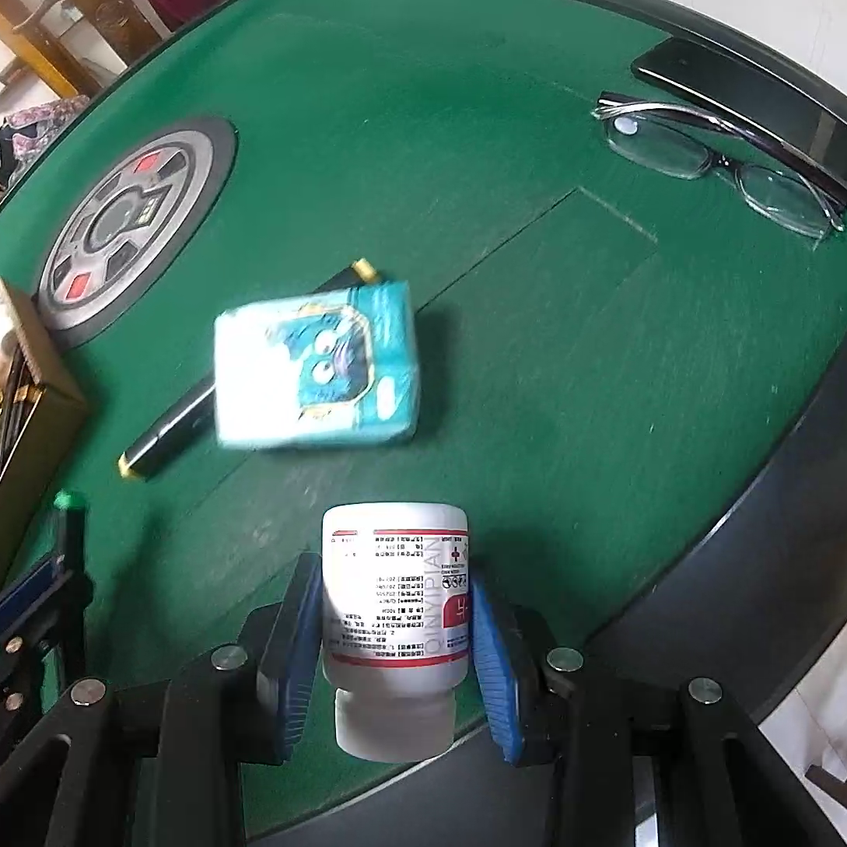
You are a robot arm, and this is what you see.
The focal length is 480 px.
Operator: ok so the white bottle and the blue tissue pack, which one is further away from the camera in this shot
Robot: blue tissue pack
Operator: Ignore everything else; how wide is the blue tissue pack? Measure in m. Just the number.
Robot: 0.055
Operator: Distance from the black tube at (192,410) to the blue tissue pack at (326,368)? Measure in m. Just the number.
Robot: 0.071
